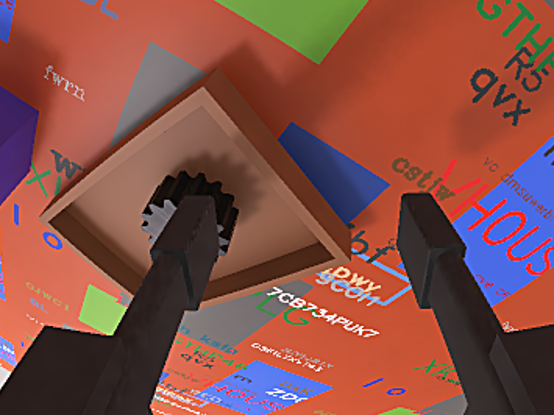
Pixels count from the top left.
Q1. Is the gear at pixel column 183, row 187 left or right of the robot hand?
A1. left

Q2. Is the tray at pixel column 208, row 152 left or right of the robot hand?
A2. left

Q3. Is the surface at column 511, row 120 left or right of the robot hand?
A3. right

